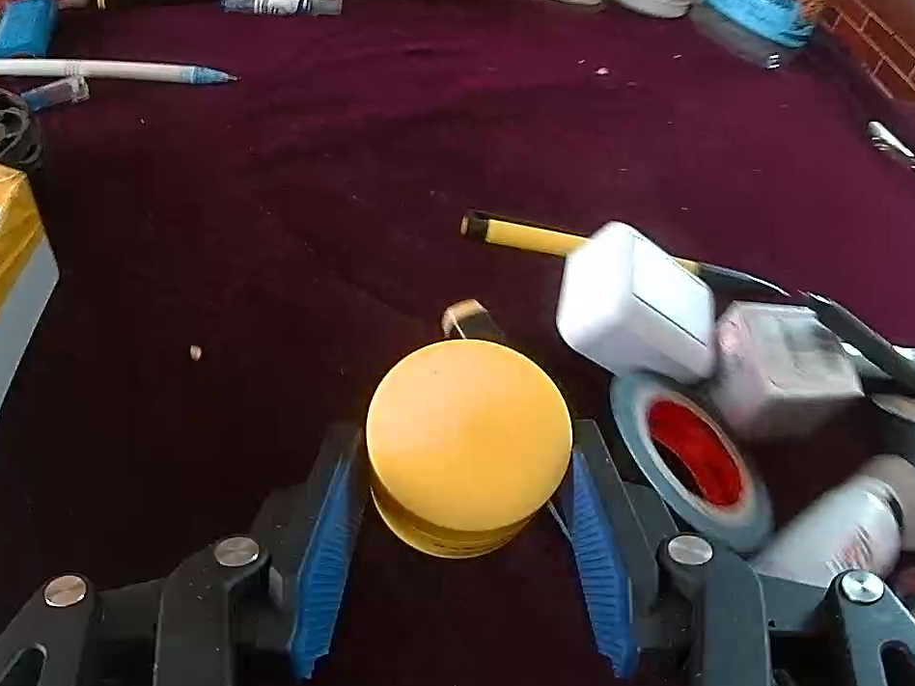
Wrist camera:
Question: Moving the round yellow tin at (469, 424) horizontally to reach the white adapter: right or left?
Answer: Right.

Question: Is the white adapter down or up from the round yellow tin at (469, 424) as it appears in the image?
Answer: Up.

Question: The round yellow tin at (469, 424) stays put while the white adapter is moved to it. Is that move closer to the camera or farther from the camera?
Answer: Closer.

Question: Is the white adapter wider than what fits between fingers that open to 30 millimeters? Write 1 for yes and 0 for no.
Answer: 1

